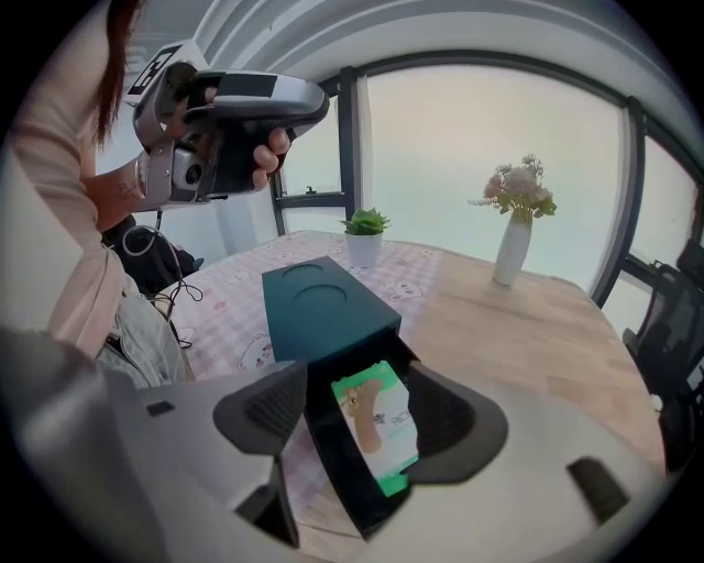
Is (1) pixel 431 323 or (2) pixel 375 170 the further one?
(2) pixel 375 170

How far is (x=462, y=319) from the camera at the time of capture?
282mm

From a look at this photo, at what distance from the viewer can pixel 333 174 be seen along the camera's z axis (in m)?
1.09

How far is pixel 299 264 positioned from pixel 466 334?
13.88 inches

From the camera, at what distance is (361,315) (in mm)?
210

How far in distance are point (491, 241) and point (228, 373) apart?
1.19 m

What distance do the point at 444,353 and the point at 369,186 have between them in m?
1.11

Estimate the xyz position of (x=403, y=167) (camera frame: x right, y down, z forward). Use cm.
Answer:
(29.0, -68.6, 86.8)

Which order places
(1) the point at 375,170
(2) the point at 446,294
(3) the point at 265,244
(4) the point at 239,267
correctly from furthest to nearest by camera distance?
1. (1) the point at 375,170
2. (3) the point at 265,244
3. (4) the point at 239,267
4. (2) the point at 446,294

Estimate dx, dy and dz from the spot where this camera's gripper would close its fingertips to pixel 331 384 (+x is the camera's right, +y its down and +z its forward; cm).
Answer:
(-1.9, 6.3, 6.1)

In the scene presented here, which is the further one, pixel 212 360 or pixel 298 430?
pixel 212 360

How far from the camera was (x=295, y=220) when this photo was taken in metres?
1.49

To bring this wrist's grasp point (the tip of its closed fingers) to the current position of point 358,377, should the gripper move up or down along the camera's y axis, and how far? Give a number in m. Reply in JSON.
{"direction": "down", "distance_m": 0.057}

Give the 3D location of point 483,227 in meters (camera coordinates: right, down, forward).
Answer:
(0.720, -0.304, 0.772)

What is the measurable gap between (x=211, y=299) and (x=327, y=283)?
1.143ft

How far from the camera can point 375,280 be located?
16.38 inches

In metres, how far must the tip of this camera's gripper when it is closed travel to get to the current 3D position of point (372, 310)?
0.11

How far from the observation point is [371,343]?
7.39 inches

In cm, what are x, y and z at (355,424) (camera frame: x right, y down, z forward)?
(0.1, 13.8, 13.0)

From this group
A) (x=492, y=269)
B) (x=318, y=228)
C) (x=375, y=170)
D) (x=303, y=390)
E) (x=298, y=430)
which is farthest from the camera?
(x=318, y=228)

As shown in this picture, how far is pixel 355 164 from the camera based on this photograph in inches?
36.88

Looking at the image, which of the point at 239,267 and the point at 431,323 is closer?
the point at 431,323

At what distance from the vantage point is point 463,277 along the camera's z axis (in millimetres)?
415

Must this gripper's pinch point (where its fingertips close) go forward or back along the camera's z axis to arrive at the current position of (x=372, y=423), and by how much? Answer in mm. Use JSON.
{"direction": "forward", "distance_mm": 23}

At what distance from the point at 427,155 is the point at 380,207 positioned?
44.0 centimetres

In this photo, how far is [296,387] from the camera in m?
0.08

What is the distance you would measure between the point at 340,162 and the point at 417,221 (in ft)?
2.10
